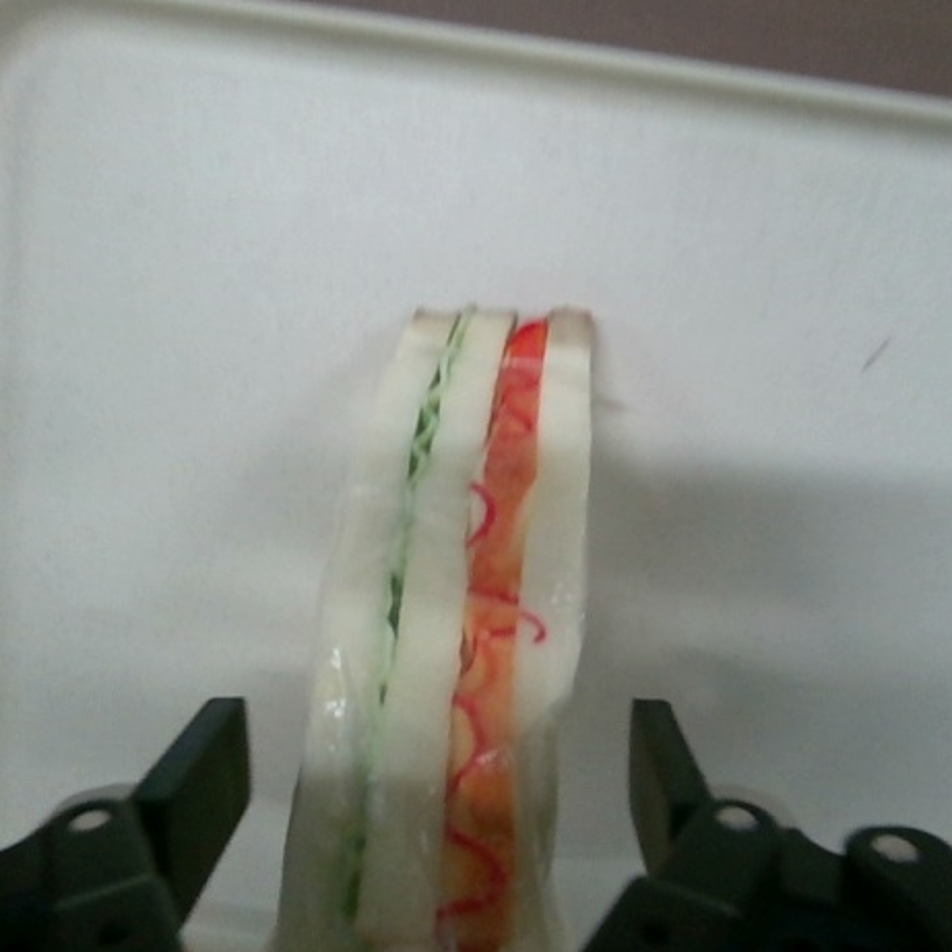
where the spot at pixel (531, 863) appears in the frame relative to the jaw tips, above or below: Below.
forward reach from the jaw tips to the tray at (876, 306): 5.1 cm.
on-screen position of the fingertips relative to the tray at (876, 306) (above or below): Below.
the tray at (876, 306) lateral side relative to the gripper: Right.
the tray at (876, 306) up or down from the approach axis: Up.
